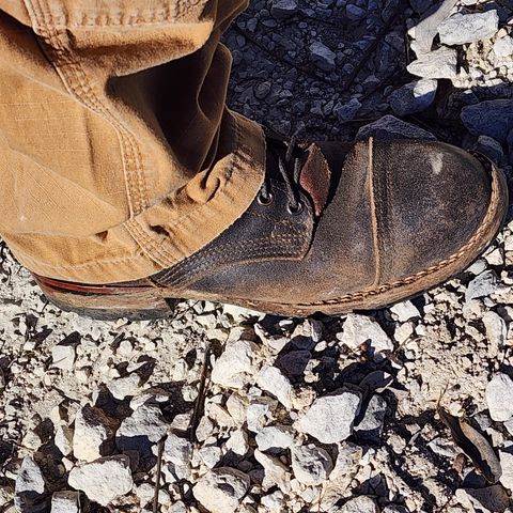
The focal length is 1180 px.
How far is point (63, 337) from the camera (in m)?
0.853
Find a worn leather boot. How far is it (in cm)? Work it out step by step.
Location: (328, 234)
Edges: (59, 305), (504, 183)
Size in the image = √((504 - 59)² + (305 - 183)²) = 461 px
Physical size ≈ 29.2 cm
Depth = focal length × physical size / size in the image = 1180 × 29.2 / 461 = 74.7 cm
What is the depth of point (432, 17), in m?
0.907
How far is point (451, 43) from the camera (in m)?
0.888
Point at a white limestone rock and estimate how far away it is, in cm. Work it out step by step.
Location: (331, 416)
Edges: (308, 433), (360, 395)
Size in the image = √((360 - 308)² + (433 - 395)²) = 64 px
Physical size ≈ 4.1 cm
Depth = focal length × physical size / size in the image = 1180 × 4.1 / 64 = 75.6 cm
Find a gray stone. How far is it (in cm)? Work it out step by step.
Location: (393, 130)
Edges: (360, 128), (435, 137)
Size in the image = √((435 - 360)² + (137 - 128)²) = 76 px
Physical size ≈ 5.4 cm
Depth = focal length × physical size / size in the image = 1180 × 5.4 / 76 = 83.8 cm
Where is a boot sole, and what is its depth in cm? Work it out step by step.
Location: (361, 300)
Edges: (50, 300), (499, 230)
Size in the image = √((499 - 50)² + (300 - 230)²) = 454 px
Physical size ≈ 29.5 cm
Depth = focal length × physical size / size in the image = 1180 × 29.5 / 454 = 76.7 cm
